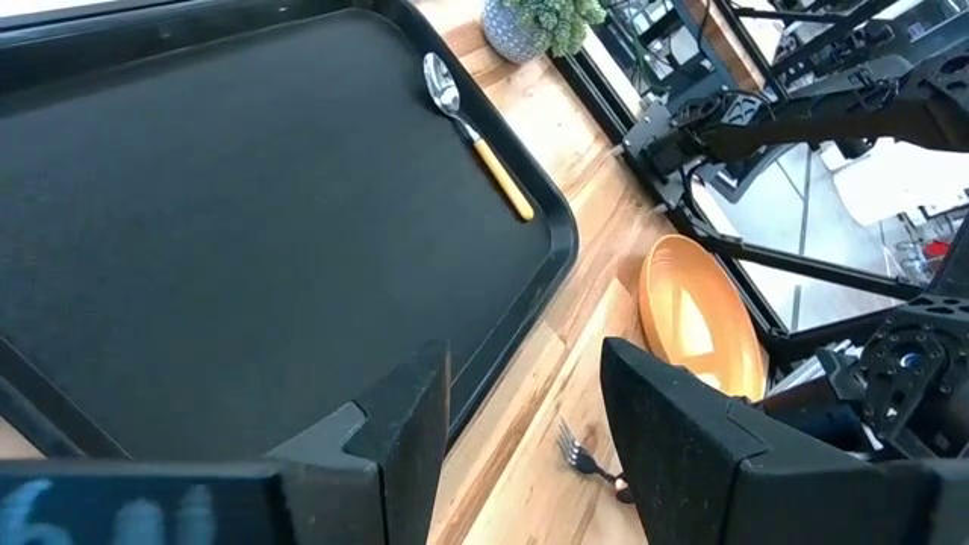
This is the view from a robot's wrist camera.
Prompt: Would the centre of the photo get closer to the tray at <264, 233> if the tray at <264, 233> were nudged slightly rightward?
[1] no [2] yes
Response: [2] yes

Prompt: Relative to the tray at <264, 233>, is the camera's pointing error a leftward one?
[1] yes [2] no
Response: [2] no

